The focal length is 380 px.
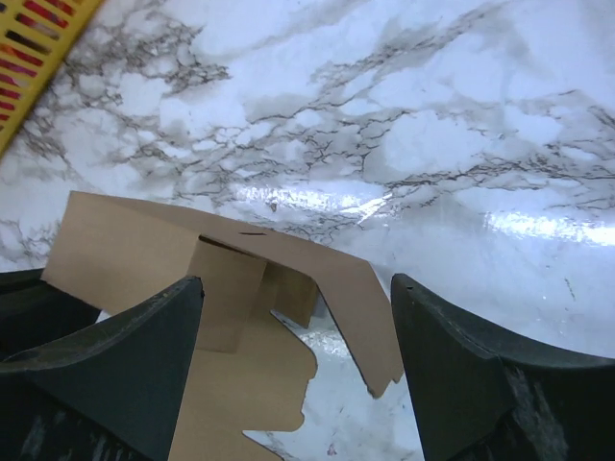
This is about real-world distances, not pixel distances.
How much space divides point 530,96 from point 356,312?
0.173 meters

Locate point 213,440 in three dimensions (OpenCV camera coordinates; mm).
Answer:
(-79, 170, 307)

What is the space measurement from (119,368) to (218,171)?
24.6 centimetres

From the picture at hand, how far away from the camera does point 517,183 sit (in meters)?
0.231

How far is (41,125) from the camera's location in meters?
0.402

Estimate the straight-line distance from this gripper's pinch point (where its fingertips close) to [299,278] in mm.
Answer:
134

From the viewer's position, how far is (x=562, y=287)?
221 mm

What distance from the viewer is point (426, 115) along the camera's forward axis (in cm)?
25.3

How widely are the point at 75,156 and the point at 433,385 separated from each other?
0.409 meters

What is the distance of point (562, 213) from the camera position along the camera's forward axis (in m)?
0.222

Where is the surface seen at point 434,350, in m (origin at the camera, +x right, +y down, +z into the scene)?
(0.032, 0.030, 0.097)

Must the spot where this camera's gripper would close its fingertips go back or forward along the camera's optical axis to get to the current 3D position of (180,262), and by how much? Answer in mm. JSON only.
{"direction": "forward", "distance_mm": 46}

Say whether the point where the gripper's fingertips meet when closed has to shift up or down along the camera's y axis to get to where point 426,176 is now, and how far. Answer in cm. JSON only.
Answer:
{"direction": "up", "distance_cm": 5.7}

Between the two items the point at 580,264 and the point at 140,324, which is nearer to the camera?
the point at 140,324

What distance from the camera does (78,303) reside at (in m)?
0.243

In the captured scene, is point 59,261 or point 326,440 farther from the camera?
point 326,440

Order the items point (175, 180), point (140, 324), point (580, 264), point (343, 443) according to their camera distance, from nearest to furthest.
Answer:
1. point (140, 324)
2. point (580, 264)
3. point (343, 443)
4. point (175, 180)

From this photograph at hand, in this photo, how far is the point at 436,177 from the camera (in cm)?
24.9

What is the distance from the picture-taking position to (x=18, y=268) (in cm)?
40.9

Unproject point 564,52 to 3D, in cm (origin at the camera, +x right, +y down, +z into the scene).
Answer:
(15.3, -10.9, 22.4)

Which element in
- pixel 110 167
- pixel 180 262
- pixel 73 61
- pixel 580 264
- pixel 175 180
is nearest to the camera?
pixel 180 262

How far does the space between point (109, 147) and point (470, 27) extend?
0.326 m

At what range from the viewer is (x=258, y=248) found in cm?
19.6

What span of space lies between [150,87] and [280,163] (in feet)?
0.515

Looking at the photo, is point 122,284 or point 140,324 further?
point 122,284

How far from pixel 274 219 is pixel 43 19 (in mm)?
289

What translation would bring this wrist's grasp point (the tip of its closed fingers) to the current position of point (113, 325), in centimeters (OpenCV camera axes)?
(-4.4, 0.4, -5.4)
